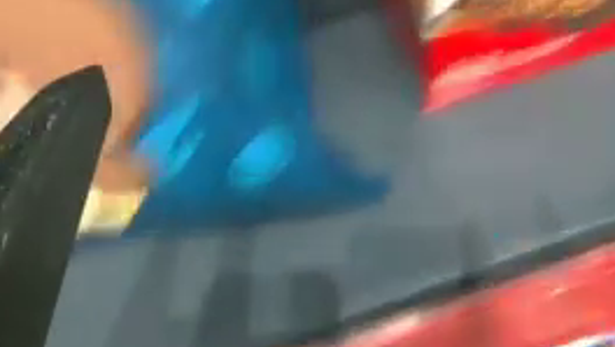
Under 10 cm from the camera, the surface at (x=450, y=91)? no
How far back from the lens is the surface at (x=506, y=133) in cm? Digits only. 29.5
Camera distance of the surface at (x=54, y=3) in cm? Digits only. 20.0
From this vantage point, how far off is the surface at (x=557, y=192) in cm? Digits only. 28.3
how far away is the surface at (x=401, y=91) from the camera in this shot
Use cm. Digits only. 30.6
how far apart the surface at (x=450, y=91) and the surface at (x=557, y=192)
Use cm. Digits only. 5.4
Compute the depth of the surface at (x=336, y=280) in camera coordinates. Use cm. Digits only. 27.1
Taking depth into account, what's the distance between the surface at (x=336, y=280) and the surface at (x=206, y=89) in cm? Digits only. 8.6
